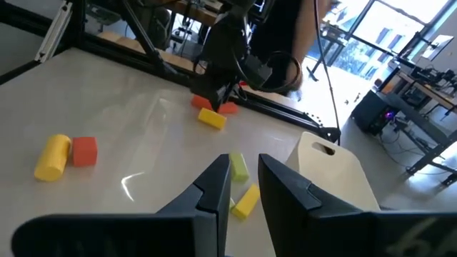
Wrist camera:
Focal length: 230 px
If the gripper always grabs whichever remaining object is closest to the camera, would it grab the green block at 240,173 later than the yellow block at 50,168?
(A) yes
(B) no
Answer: A
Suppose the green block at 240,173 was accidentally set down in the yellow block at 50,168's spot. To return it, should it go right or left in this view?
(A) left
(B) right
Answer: B
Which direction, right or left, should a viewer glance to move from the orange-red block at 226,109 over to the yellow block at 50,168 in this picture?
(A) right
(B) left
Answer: B
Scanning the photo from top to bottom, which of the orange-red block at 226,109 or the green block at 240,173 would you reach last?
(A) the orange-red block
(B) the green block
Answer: B
